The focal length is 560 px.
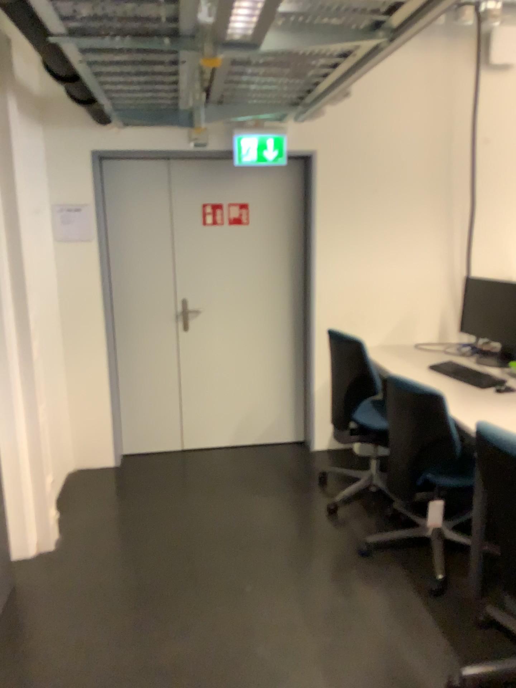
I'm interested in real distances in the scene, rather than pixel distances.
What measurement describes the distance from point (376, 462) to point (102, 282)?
6.81 feet

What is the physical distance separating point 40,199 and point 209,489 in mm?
1884

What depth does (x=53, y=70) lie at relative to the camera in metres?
2.28

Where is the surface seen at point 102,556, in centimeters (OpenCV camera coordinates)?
(-75, 106, 272)

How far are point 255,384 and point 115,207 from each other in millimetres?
1539

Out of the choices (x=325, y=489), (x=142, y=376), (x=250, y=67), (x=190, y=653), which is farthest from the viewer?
(x=142, y=376)

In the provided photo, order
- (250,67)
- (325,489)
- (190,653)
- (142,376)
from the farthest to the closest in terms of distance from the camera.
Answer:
(142,376), (325,489), (190,653), (250,67)

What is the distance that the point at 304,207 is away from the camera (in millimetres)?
3812

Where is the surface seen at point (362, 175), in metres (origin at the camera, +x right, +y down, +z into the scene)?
(0.68, -1.05, 3.63)

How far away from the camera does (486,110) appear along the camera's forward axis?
11.9 feet

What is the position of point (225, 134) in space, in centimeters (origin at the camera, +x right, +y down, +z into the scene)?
(-19, -121, 337)

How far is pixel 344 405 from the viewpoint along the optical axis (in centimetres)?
308

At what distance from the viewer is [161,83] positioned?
2184 mm

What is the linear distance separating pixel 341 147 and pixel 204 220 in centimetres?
100

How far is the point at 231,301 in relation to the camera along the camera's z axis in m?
3.88

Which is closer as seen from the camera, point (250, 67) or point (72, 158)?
point (250, 67)

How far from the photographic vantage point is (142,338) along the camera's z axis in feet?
12.6

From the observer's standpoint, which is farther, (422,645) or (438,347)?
(438,347)

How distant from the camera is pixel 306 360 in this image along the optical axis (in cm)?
403

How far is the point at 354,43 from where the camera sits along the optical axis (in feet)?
5.86

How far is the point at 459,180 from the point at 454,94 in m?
0.54

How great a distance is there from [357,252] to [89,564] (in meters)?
2.45

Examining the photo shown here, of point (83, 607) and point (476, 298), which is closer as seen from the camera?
point (83, 607)
